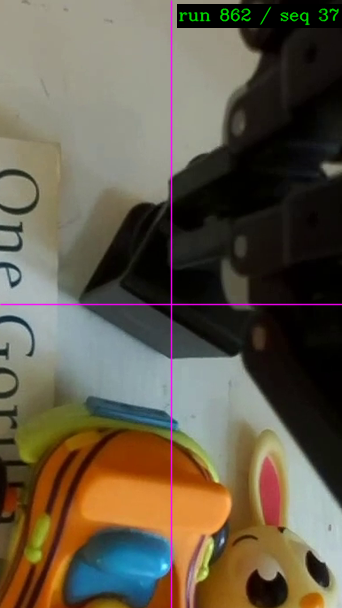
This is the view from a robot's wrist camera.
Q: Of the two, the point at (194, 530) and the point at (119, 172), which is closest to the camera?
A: the point at (194, 530)
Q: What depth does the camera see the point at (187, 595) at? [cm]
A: 20.7 centimeters
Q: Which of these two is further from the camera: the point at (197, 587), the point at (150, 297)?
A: the point at (197, 587)
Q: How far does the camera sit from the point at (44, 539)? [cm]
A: 19.1 centimeters
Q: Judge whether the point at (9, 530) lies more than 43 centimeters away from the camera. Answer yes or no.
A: no
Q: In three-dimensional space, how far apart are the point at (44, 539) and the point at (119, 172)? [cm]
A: 14.9 centimeters
